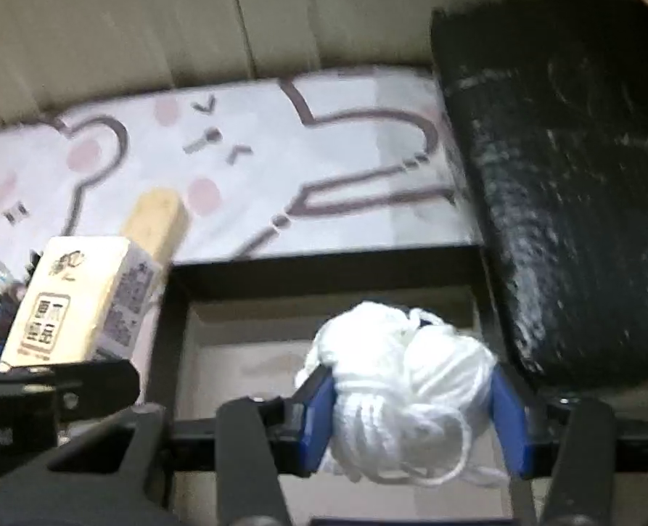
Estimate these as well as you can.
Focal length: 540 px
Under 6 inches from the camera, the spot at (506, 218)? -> no
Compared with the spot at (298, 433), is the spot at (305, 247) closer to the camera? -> no
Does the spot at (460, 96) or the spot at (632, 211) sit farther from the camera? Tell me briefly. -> The spot at (460, 96), I'd say.
